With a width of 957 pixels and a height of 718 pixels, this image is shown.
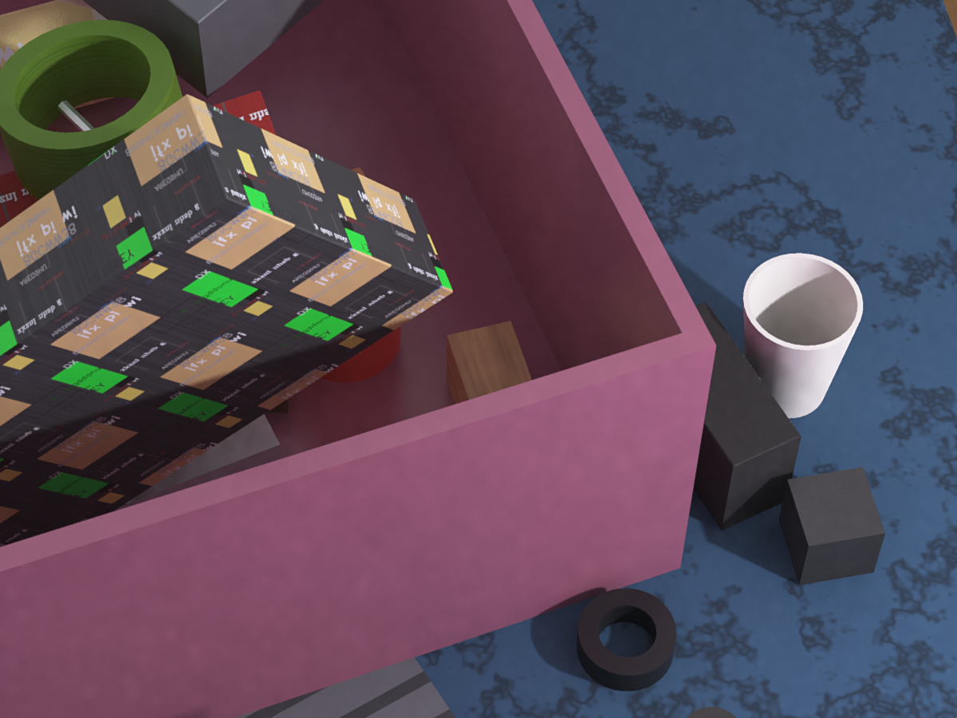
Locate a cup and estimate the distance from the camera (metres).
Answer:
[799,317], 1.436 metres

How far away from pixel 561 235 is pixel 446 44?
183mm

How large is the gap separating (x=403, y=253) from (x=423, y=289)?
0.025m

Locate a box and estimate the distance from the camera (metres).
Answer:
(185,305), 1.173 metres

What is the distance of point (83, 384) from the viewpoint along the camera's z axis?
1207 mm

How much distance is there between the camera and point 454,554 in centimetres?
126.9

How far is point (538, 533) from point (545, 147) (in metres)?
0.216

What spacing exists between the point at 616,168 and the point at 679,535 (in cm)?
21.8

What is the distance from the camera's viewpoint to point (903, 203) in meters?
1.531

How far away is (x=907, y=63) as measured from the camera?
1.597m

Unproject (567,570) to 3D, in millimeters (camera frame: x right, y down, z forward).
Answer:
(48, 115, 1330)

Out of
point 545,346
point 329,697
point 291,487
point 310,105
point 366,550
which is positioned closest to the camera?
point 291,487

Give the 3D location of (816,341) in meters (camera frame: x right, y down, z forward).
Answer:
(0.200, -0.010, 1.442)

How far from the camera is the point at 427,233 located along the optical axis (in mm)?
1280

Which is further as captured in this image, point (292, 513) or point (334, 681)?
point (334, 681)

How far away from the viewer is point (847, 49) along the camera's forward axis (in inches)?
63.12

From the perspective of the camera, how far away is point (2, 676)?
1.197 m

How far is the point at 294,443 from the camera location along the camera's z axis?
142.0 cm

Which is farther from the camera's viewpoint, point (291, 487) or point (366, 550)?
point (366, 550)
